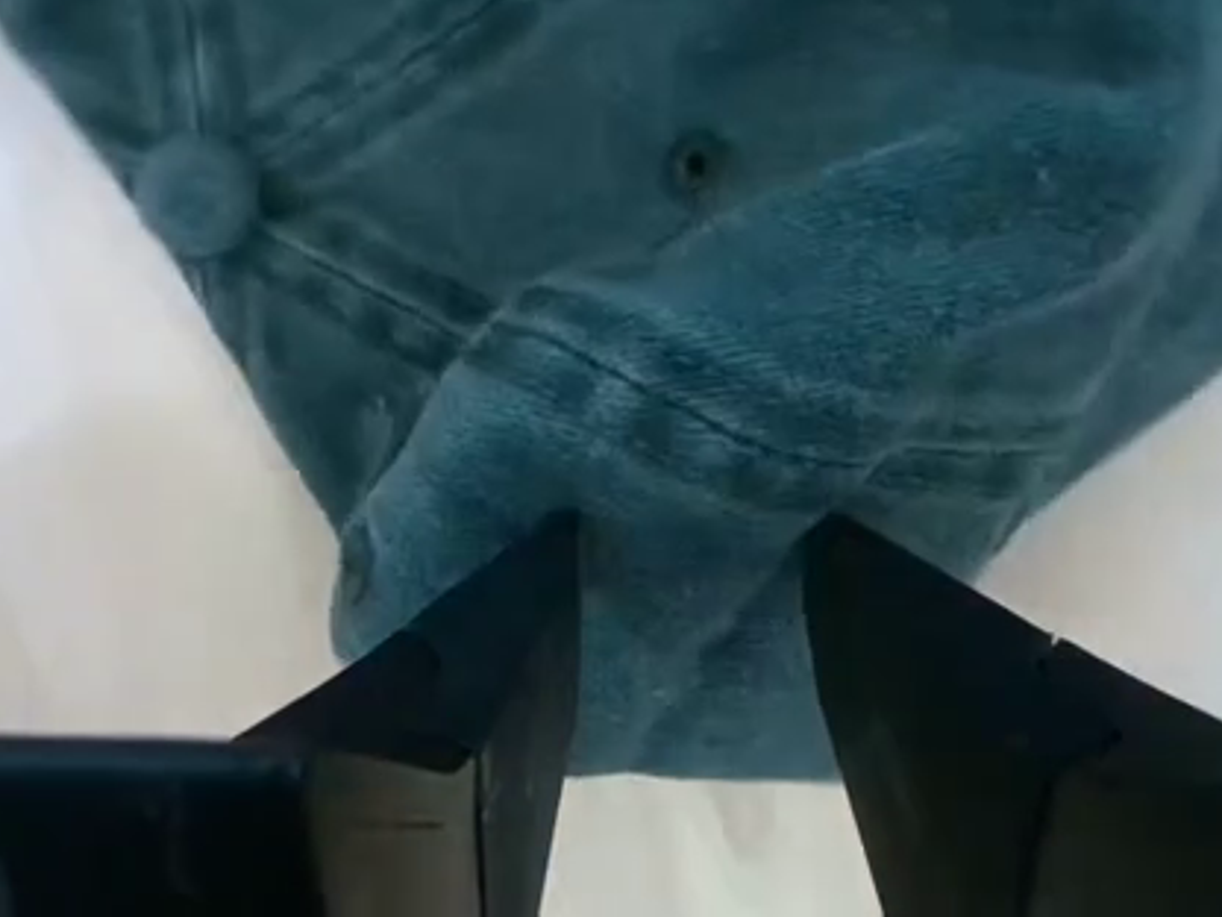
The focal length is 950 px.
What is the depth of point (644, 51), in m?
0.132
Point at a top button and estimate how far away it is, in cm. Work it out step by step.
Location: (192, 192)
Opposite edges: (136, 196), (257, 196)
Size in the image = 257 - 136 = 121 px
True size ~ 1.7 cm
Depth = focal length * true size / size in the image = 950 * 1.7 / 121 = 13.3 cm
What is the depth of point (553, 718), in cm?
8.9
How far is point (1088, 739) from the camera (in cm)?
5.8
